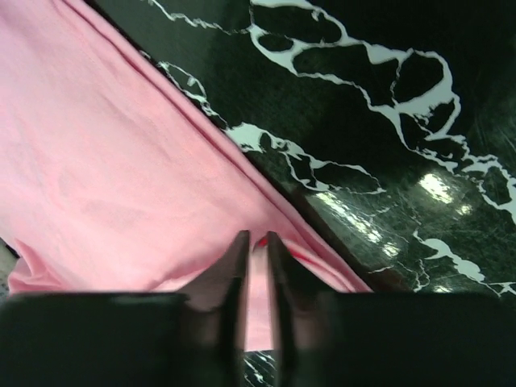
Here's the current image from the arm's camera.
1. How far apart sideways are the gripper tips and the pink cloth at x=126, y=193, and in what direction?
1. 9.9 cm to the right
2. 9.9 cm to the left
2
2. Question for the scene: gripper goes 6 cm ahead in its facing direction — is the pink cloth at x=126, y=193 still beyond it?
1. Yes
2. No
1
